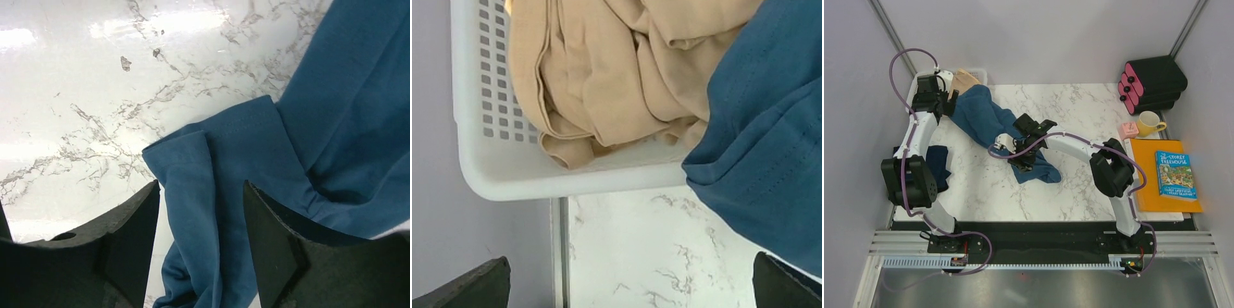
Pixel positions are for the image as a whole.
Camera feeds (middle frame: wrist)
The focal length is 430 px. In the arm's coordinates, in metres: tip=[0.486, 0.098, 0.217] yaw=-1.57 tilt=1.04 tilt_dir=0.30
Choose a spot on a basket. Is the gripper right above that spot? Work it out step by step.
Basket: pixel (607, 47)
Spot straight below the gripper: (749, 255)
Error right in the image: about -0.074 m
Error up in the image: about 0.144 m
Image right, in the arm's axes = (cos(yaw), sin(yaw)) = (cos(-1.57), sin(-1.57)) = (0.001, -1.000)
Image up, in the arm's axes = (-sin(yaw), cos(yaw)) = (1.000, 0.001)
Move = error right * image right + error up * image up = -0.074 * (0.001, -1.000) + 0.144 * (1.000, 0.001) = (0.144, 0.074) m
Goal = tip + move = (0.486, 0.098) + (0.144, 0.074) = (0.630, 0.172) m
Distance to move = sqrt(0.144^2 + 0.074^2) = 0.162 m
Lined up (within 0.02 m)? 0.162 >= 0.02, so no
